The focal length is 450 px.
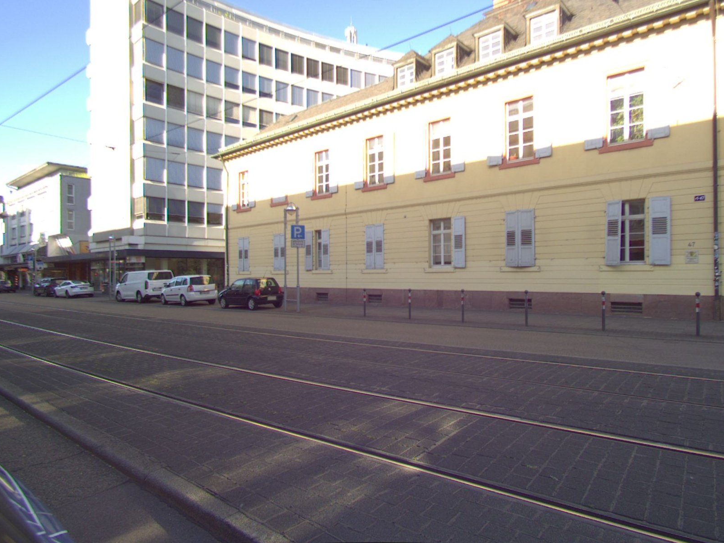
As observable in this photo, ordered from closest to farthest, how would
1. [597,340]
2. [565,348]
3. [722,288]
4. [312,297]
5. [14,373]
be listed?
[14,373]
[565,348]
[597,340]
[722,288]
[312,297]

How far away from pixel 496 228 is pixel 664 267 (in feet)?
18.4

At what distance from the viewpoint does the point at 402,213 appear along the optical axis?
19.8 metres

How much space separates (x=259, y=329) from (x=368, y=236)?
9.76 metres

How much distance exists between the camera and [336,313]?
60.0 ft

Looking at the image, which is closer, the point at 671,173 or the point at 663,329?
the point at 663,329

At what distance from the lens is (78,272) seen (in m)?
54.2

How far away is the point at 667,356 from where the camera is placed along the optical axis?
7668mm

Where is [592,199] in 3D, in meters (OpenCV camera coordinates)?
(7.65, -2.33, 14.67)

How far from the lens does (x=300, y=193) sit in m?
24.5

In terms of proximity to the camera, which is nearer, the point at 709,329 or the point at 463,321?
the point at 709,329

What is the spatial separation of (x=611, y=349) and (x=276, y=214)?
20.3 m

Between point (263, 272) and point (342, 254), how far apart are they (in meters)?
6.54

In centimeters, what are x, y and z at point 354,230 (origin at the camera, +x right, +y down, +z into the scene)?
(-31, -194, 2179)

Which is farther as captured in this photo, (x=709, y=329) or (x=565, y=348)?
(x=709, y=329)

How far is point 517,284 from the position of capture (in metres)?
16.4

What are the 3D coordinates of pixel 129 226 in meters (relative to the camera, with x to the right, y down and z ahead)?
(-19.57, -3.64, 38.90)

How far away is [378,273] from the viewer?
20758mm

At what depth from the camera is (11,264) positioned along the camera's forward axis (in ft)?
208

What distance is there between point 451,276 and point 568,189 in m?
5.44

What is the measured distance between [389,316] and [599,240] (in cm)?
760

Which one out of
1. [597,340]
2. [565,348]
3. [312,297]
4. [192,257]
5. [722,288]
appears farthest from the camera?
[192,257]

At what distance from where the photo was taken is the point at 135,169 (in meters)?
39.2
